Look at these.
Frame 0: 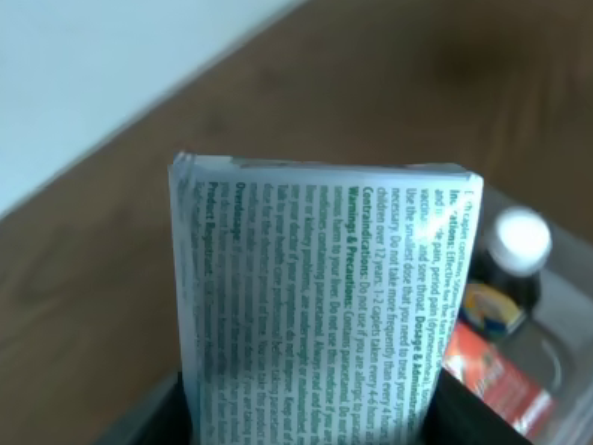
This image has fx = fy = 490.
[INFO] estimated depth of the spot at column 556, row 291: 308 mm
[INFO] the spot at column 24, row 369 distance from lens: 394 mm
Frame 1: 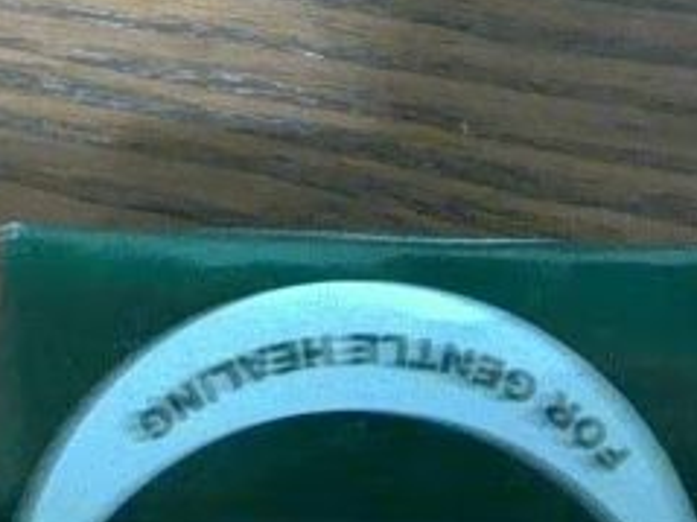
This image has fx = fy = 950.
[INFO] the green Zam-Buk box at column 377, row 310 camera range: 79 mm
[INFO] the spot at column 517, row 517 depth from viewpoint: 78 mm
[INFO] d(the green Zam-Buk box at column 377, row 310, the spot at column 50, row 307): 28 mm
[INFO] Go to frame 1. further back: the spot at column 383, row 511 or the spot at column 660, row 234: the spot at column 660, row 234
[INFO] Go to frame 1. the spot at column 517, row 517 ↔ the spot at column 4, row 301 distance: 46 mm
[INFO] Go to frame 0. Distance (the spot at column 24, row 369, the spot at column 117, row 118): 257 mm
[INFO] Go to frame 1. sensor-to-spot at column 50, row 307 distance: 80 mm
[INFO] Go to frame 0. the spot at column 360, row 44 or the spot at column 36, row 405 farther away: the spot at column 360, row 44
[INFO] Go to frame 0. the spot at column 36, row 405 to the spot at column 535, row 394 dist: 360 mm
